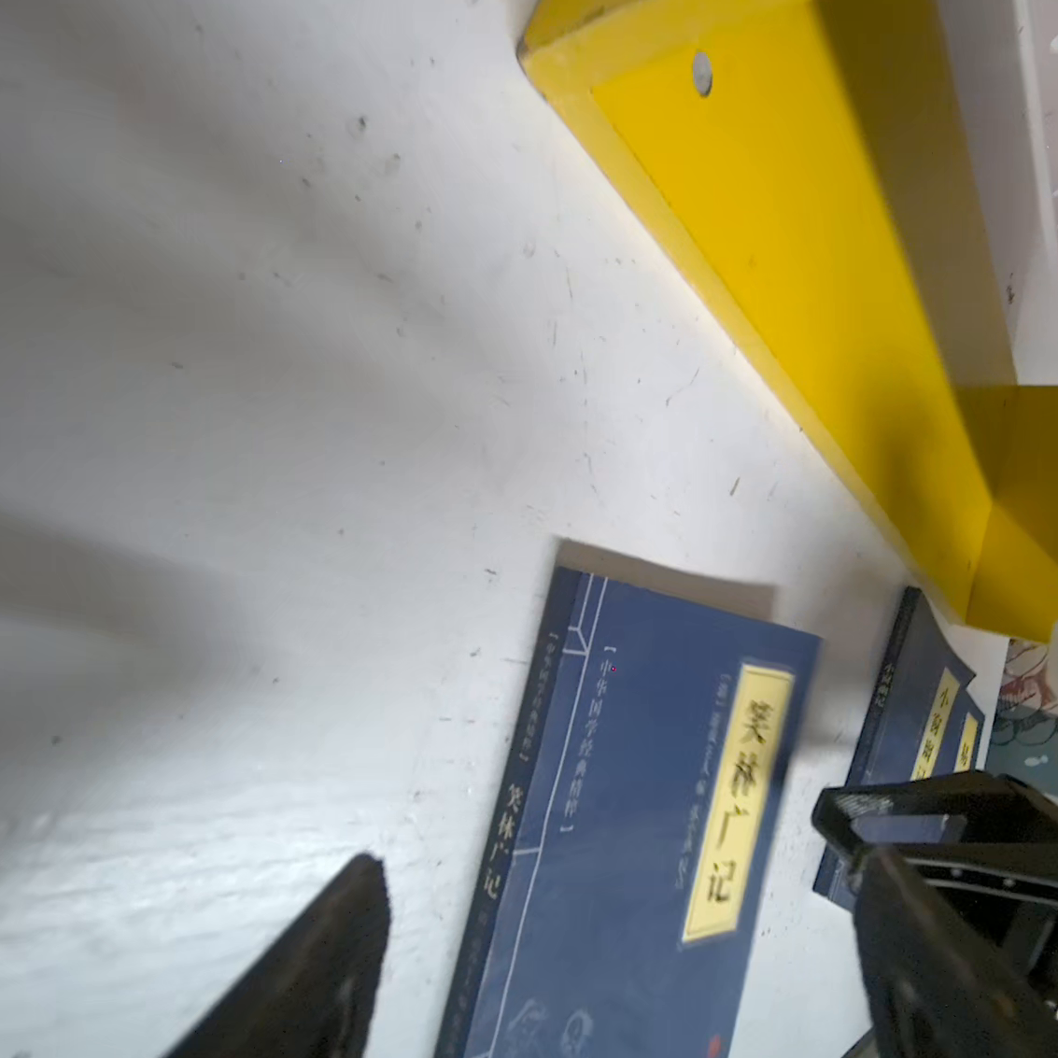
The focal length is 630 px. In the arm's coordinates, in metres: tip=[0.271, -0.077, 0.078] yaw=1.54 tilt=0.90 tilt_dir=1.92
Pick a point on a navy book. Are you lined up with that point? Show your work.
Navy book: at (601, 964)
Where the gripper would land, going straight down: (385, 740)
Error right in the image ≈ 0.056 m
Error up in the image ≈ -0.084 m
Image right, in the arm's axes = (cos(yaw), sin(yaw)) = (cos(1.54), sin(1.54)) = (0.031, 1.000)
Image up, in the arm's axes = (-sin(yaw), cos(yaw)) = (-1.000, 0.031)
Move = error right · image right + error up · image up = 0.056 · (0.031, 1.000) + (-0.084) · (-1.000, 0.031) = (0.086, 0.053) m
Target = tip + move = (0.271, -0.077) + (0.086, 0.053) = (0.357, -0.024) m
Distance to move = √(0.086² + 0.053²) = 0.101 m
Lined up (within 0.02 m)? 0.101 ≥ 0.02, so no
